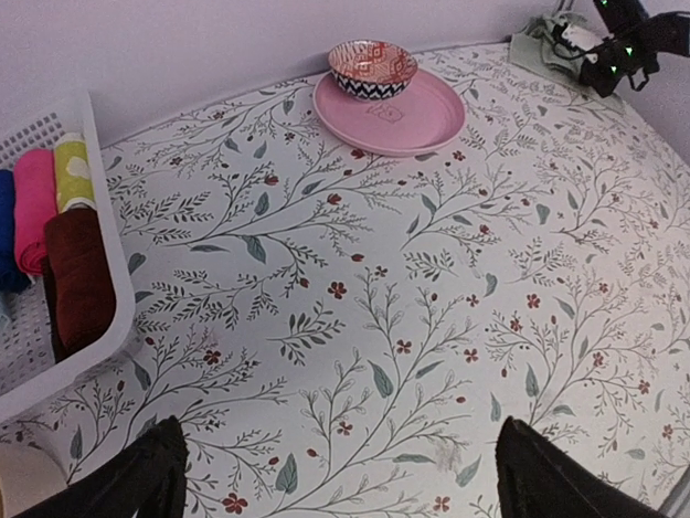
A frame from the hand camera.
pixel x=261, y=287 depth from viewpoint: 0.34 metres
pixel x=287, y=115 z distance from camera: 0.46 metres
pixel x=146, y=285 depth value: 0.33 metres
